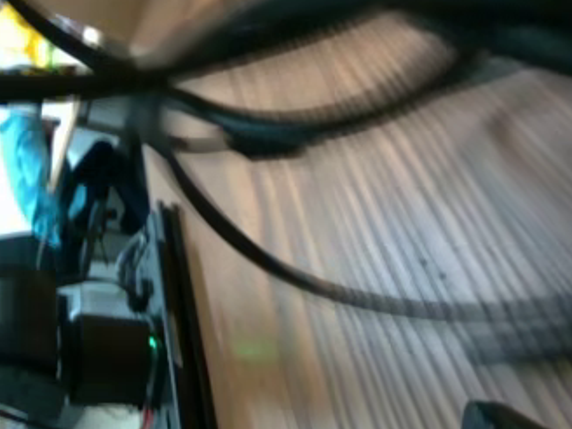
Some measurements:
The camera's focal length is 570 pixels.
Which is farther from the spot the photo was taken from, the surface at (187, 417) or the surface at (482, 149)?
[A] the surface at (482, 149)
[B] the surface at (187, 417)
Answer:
B
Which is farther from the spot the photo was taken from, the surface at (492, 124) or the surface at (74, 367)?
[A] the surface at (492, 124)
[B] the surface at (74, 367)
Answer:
B
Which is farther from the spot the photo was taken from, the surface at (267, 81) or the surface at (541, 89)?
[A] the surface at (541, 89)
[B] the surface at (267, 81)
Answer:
B
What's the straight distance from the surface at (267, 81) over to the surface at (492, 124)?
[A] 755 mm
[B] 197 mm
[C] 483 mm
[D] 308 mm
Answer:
B
